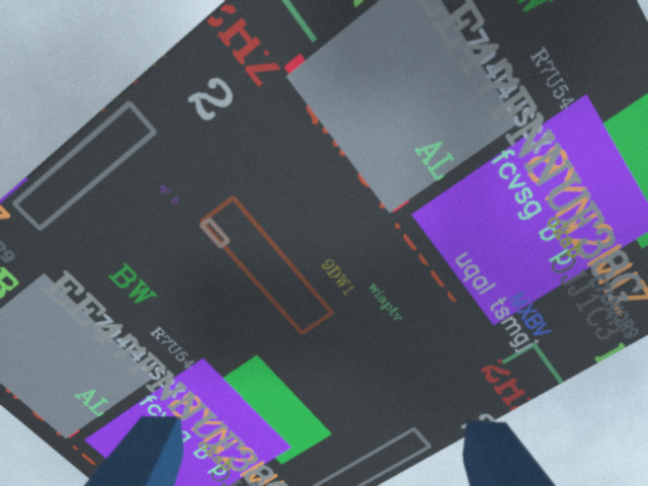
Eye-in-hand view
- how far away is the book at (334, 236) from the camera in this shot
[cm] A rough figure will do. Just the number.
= 17
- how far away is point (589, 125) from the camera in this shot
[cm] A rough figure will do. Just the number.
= 15
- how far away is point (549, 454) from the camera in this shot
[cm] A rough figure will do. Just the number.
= 22
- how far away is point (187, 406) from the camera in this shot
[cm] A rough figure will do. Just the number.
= 19
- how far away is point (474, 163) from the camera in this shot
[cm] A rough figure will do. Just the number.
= 16
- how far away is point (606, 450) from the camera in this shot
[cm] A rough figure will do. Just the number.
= 22
